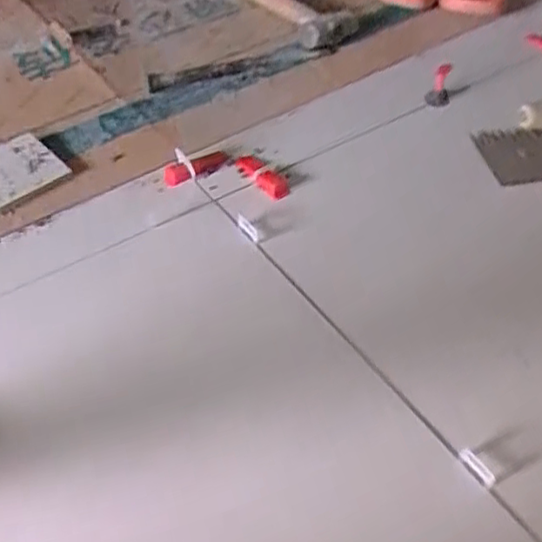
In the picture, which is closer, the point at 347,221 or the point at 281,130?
the point at 347,221

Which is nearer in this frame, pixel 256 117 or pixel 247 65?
pixel 256 117

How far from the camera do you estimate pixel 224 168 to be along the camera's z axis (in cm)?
80.9

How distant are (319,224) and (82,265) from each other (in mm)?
269

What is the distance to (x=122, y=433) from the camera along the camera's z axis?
0.590 metres

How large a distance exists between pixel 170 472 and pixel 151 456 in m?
0.023

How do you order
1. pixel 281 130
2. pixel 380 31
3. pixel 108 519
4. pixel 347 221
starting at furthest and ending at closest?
pixel 380 31 > pixel 281 130 > pixel 347 221 > pixel 108 519

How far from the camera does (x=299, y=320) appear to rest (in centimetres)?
72.9

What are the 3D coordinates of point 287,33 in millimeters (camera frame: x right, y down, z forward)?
(29, -414, 1098)

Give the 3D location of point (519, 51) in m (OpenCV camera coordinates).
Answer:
(0.395, -0.349, 1.000)

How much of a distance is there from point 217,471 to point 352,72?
2.251 feet

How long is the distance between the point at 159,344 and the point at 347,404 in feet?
0.719

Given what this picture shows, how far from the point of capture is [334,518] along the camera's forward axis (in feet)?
1.921

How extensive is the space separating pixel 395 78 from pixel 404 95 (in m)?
0.038

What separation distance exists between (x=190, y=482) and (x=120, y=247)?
0.265m

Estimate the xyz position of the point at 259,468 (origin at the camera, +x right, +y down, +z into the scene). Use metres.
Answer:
(-0.011, 0.191, 0.613)

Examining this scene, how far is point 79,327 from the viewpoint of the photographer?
2.195ft

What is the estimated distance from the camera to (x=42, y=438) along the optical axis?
0.563m

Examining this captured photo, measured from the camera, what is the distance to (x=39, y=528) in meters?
0.544

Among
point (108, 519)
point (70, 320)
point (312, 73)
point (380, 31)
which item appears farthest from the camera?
point (380, 31)

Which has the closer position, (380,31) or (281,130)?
(281,130)

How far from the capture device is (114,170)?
788 mm

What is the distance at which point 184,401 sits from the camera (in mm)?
625
